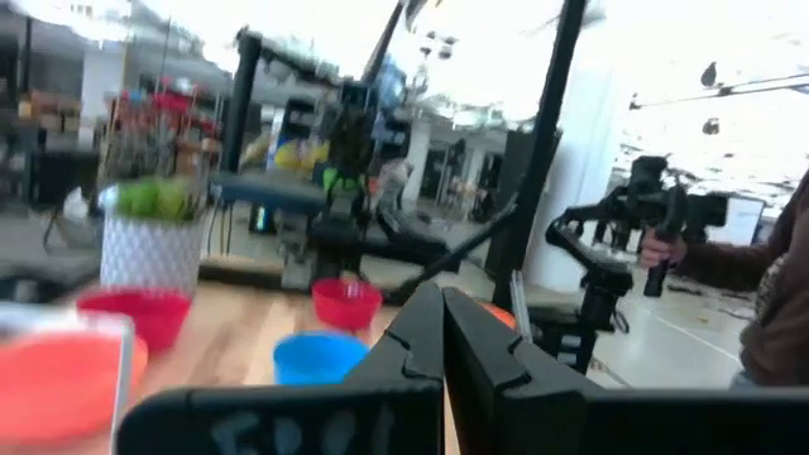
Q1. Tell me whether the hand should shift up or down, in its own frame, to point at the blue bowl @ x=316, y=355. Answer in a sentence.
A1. Move down.

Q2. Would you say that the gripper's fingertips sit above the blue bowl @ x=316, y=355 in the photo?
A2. Yes.

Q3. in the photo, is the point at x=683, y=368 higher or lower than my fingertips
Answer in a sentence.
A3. In the photo, the point at x=683, y=368 appears lower than the fingertips.

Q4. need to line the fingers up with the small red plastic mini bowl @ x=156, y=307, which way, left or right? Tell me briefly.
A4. Left, as far as I can tell.

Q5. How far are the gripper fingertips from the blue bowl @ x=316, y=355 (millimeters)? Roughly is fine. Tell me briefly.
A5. Around 346 mm to the blue bowl @ x=316, y=355.

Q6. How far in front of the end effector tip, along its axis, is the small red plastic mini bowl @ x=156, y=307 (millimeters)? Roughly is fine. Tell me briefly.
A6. Roughly 288 mm.

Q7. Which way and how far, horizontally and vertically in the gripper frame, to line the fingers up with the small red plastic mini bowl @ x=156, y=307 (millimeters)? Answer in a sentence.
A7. It's 285 mm left and 173 mm down.

